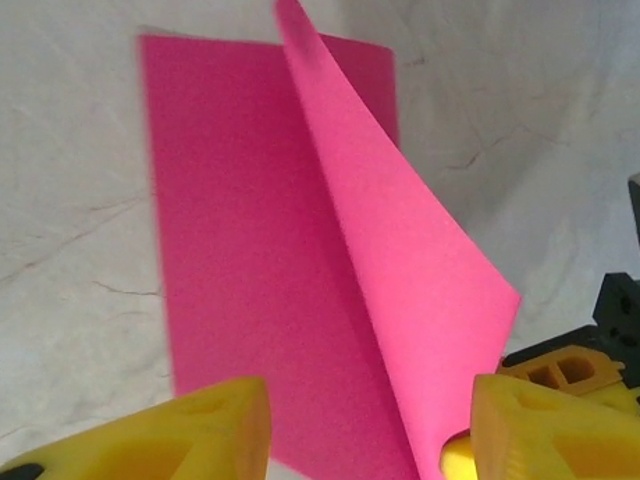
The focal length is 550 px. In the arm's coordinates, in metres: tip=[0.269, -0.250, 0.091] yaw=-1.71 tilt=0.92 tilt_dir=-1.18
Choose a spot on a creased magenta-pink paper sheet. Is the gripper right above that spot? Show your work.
Creased magenta-pink paper sheet: at (322, 276)
Spot straight below the gripper: (160, 329)
Gap right in the picture ~ 0.055 m
Gap up in the picture ~ 0.007 m
Picture right, in the arm's axes = (cos(yaw), sin(yaw)) = (cos(-1.71), sin(-1.71)) = (-0.139, -0.990)
Picture up, in the arm's axes = (-sin(yaw), cos(yaw)) = (0.990, -0.139)
Move = gap right * picture right + gap up * picture up = 0.055 * (-0.139, -0.990) + 0.007 * (0.990, -0.139) = (-0.001, -0.055) m
Goal = tip + move = (0.269, -0.250) + (-0.001, -0.055) = (0.268, -0.305) m
Distance to move = sqrt((-0.001)**2 + (-0.055)**2) = 0.055 m
Lined up (within 0.02 m)? 0.055 >= 0.02, so no
